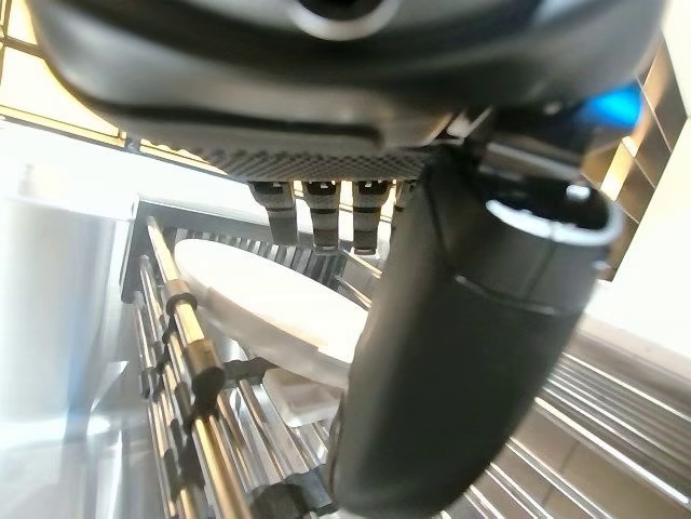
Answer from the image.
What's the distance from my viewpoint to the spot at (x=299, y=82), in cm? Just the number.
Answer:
4.6
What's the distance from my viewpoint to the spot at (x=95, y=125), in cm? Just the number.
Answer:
29.2
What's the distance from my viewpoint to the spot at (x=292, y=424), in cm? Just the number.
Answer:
20.0
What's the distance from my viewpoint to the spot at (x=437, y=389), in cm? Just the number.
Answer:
6.4
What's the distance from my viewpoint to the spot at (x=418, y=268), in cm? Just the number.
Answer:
6.0
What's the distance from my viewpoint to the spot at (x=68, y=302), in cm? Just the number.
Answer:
26.5
